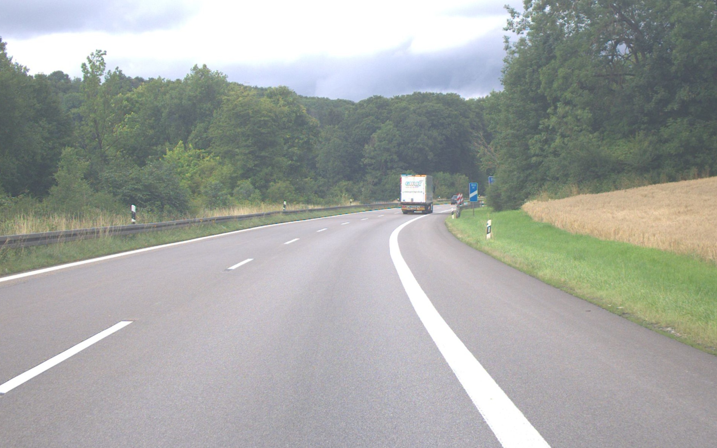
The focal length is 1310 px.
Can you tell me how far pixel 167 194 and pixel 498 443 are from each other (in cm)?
5230

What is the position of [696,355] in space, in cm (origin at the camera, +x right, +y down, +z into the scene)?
(346, 133, 1340)

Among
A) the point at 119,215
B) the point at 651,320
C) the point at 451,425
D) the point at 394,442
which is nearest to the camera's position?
the point at 394,442

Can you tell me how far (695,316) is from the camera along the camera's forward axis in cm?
1641

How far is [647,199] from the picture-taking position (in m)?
65.9

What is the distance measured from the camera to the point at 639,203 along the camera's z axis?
63.2 metres

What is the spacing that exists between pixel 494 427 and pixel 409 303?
414 inches

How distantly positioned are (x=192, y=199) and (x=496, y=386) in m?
51.8

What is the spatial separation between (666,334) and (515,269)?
13551 mm

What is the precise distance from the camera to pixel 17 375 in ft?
37.3

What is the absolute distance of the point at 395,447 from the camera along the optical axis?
8297 mm

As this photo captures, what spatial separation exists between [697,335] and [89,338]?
6982 millimetres

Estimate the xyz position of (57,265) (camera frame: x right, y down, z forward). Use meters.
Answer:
(-6.60, 0.91, 28.70)

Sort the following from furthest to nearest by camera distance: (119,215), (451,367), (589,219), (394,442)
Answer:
(589,219), (119,215), (451,367), (394,442)

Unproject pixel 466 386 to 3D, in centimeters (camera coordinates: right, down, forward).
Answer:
(91, 135, 1100)

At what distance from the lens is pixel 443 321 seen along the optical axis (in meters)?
16.9

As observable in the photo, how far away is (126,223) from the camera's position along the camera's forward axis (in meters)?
44.2

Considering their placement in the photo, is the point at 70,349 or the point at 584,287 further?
the point at 584,287

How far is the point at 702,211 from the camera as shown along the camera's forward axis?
173 ft

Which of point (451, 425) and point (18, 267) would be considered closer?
point (451, 425)

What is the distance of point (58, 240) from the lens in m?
31.9

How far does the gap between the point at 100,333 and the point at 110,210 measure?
31.3 meters

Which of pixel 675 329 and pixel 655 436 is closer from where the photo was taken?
pixel 655 436
